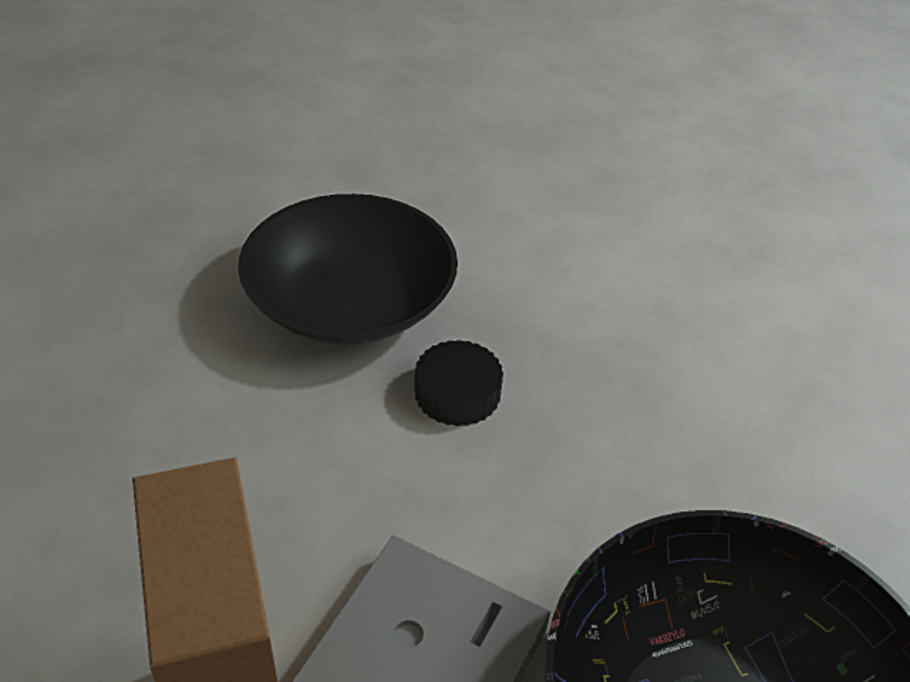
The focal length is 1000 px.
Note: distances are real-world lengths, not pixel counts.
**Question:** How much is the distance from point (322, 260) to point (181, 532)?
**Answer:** 10.5 in

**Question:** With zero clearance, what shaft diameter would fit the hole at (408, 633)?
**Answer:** 0.4 in

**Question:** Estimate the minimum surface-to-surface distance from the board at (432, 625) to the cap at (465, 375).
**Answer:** 2.9 in

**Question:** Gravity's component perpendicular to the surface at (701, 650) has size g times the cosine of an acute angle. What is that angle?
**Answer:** 0 degrees

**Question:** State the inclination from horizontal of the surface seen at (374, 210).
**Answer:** 59 degrees

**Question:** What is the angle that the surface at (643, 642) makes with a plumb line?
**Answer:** 52 degrees

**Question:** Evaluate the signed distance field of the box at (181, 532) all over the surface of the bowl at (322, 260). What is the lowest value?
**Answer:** 5.4 in

